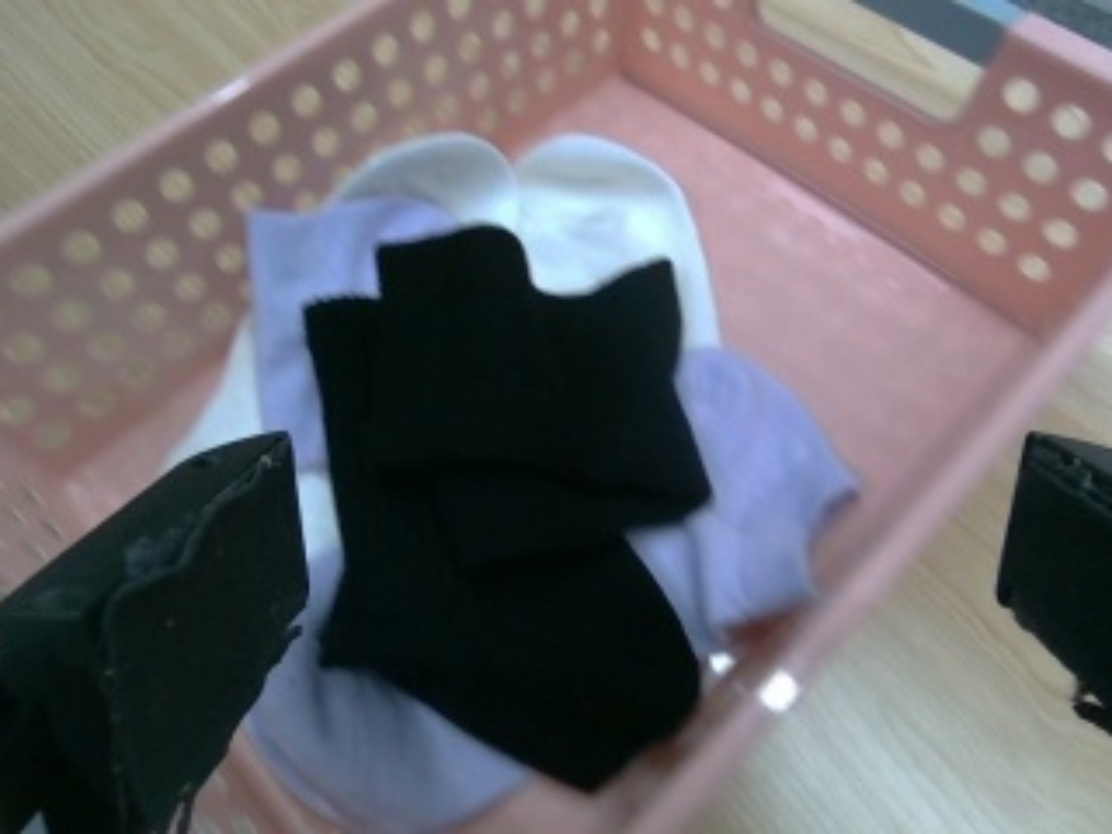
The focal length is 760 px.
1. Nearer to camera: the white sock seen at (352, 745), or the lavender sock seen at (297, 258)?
white sock
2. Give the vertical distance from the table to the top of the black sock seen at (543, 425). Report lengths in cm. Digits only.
6.0
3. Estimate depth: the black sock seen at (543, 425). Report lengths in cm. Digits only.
19.1
